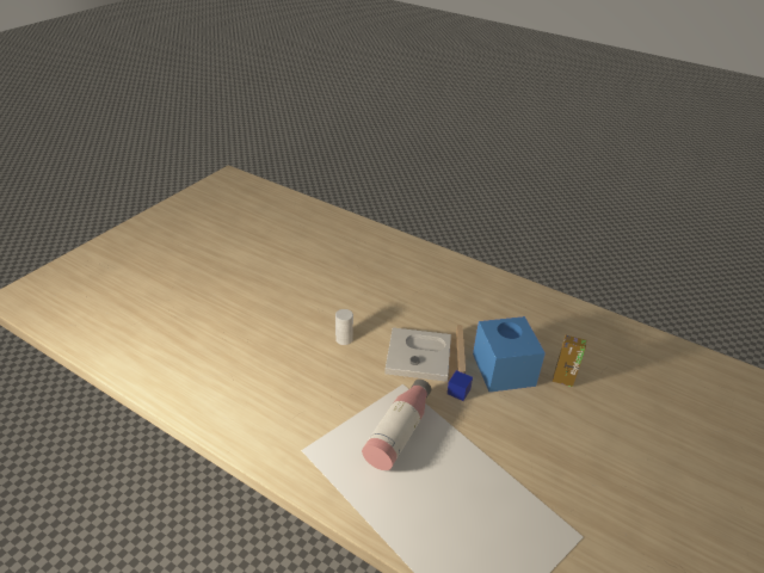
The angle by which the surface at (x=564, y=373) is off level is 90 deg.
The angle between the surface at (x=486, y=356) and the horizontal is 90 deg.
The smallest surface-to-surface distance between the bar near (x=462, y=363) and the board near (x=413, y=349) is 1.1 cm.
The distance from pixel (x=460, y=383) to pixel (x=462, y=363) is 5.7 cm.
